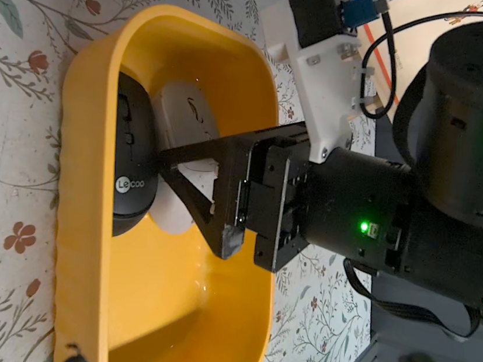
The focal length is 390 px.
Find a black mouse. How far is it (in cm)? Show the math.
Location: (135, 141)
Edges: (134, 225), (137, 83)
Size in pixels = sqrt((137 - 134)^2 + (225 - 83)^2) = 142 px
Physical size: about 8.3 cm
Depth = focal length * physical size / size in pixels = 390 * 8.3 / 142 = 22.8 cm
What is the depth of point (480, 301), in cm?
17.0
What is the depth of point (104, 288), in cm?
18.5
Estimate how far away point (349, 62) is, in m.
0.21
